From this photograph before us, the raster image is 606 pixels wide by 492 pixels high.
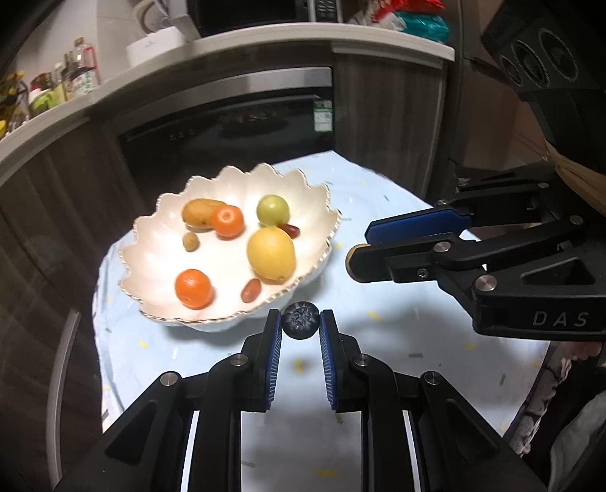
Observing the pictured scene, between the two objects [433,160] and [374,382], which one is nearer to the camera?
[374,382]

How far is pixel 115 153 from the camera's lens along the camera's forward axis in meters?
0.45

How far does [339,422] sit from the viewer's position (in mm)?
162

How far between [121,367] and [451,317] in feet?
1.27

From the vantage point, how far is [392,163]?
0.60 metres

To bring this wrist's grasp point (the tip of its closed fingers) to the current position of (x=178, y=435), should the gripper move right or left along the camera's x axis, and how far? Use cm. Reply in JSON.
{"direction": "left", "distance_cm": 3.7}

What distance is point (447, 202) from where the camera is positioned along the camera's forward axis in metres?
0.10

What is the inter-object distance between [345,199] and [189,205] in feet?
0.83

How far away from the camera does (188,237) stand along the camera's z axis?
302 mm

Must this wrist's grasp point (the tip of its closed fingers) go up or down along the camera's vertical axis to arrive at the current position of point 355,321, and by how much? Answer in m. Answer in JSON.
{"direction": "down", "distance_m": 0.033}

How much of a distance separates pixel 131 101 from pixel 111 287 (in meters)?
0.47

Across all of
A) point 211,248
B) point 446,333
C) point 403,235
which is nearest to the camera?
point 403,235

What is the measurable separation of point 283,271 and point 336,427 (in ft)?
0.54

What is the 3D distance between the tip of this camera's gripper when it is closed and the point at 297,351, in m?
0.10

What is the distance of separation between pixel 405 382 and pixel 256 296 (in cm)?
20.3

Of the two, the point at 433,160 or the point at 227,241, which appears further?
the point at 433,160

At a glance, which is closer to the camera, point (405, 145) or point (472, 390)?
point (472, 390)

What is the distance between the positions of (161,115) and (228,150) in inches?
8.30

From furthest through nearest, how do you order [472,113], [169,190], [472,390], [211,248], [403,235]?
1. [169,190]
2. [472,113]
3. [211,248]
4. [472,390]
5. [403,235]

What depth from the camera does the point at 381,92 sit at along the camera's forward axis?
450mm

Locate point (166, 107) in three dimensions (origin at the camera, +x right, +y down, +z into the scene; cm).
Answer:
(-32.6, -36.7, 41.0)

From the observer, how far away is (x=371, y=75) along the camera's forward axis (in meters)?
0.42

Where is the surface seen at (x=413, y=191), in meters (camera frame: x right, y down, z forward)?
(0.374, -0.219, 0.685)

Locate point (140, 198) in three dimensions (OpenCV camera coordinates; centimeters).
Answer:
(-49.3, -18.2, 57.9)

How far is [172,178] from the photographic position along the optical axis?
562mm

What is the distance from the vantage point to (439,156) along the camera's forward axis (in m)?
0.58

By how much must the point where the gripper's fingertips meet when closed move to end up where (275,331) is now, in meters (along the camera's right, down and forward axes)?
(-0.011, -0.001, -0.028)
